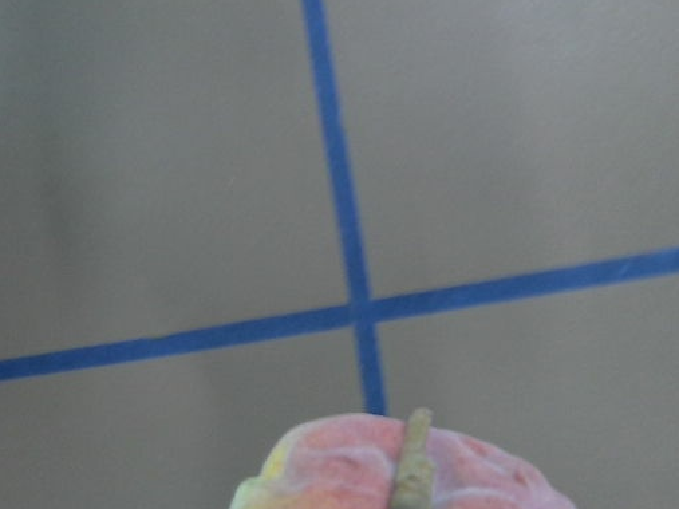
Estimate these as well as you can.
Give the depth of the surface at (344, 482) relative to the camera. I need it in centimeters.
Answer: 13.8
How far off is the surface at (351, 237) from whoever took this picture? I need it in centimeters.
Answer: 27.5
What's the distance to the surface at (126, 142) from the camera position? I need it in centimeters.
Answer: 29.8
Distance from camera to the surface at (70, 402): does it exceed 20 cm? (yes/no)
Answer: yes
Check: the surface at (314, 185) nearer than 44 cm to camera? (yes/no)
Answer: yes
